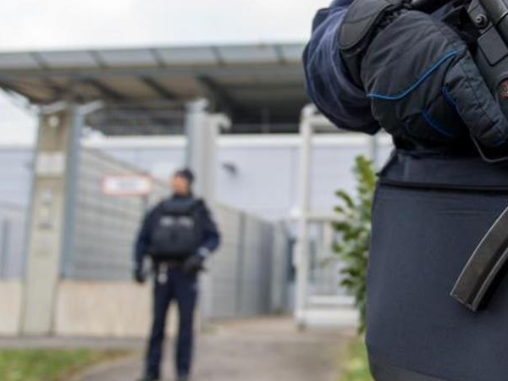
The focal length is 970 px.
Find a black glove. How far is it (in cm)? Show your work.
Pixel: (418, 74)
Edges: (348, 8), (497, 146)
Size in pixels = sqrt((497 - 348)^2 + (146 - 8)^2) = 203 px
True size ≈ 19.1 cm
Depth = focal length * true size / size in pixels = 970 * 19.1 / 203 = 91.3 cm
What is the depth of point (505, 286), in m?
0.896
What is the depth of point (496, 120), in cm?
89.6
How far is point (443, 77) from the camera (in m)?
0.902
